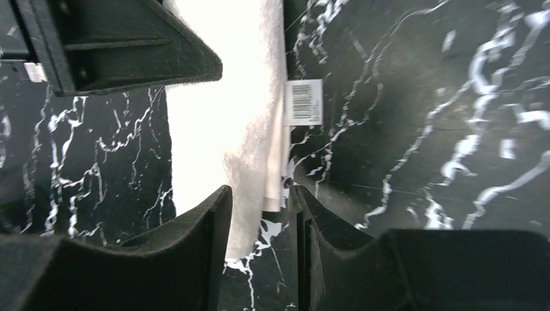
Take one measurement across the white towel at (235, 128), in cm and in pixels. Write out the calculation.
Physical span ≈ 7.7 cm
Edge pixels: (170, 131), (282, 126)
Span in pixels = sqrt((282 - 170)^2 + (131 - 126)^2) = 112 px
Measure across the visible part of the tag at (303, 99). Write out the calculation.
Physical span ≈ 3.1 cm
Edge pixels: (303, 80), (303, 125)
Span in pixels = 125 - 80 = 45 px
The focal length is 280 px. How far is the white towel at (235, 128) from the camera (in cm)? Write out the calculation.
Distance from the camera = focal length * physical span / span in pixels = 280 * 7.7 / 112 = 19.2 cm
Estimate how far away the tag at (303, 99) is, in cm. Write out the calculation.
Distance from the camera = focal length * physical span / span in pixels = 280 * 3.1 / 45 = 19.3 cm
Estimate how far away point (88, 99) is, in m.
0.27
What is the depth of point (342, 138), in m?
0.19
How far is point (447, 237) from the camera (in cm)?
3.4
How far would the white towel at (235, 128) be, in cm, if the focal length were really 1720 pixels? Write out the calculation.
Distance from the camera = focal length * physical span / span in pixels = 1720 * 7.7 / 112 = 118.2 cm
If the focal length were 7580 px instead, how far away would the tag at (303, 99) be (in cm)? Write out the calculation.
Distance from the camera = focal length * physical span / span in pixels = 7580 * 3.1 / 45 = 522.2 cm
